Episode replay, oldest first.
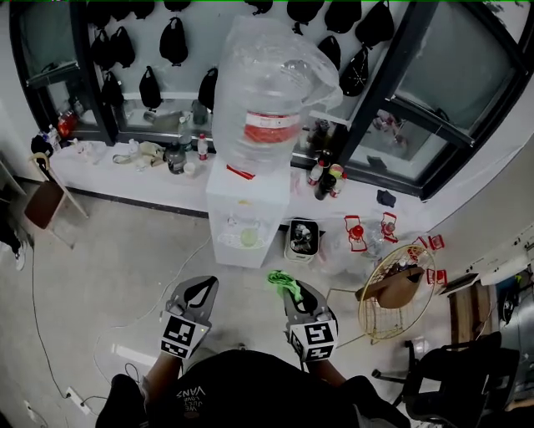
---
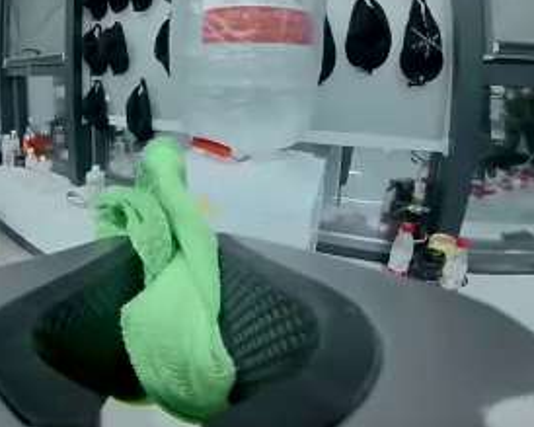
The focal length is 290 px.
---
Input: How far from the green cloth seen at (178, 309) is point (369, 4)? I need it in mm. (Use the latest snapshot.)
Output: 1017 millimeters
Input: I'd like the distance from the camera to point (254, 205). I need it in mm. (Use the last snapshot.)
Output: 432 millimeters
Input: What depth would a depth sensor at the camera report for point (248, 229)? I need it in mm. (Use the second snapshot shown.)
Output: 449 millimeters
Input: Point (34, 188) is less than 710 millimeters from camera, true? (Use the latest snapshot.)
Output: No
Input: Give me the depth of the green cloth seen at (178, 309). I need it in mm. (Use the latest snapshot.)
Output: 100 millimeters
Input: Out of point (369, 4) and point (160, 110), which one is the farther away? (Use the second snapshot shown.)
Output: Point (160, 110)
